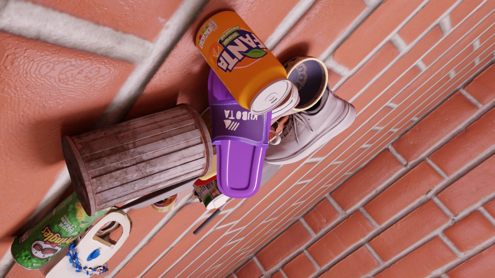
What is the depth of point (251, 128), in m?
0.645
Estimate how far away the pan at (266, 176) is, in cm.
104.6
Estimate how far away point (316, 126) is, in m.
0.830
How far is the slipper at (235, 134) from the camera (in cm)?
59.6
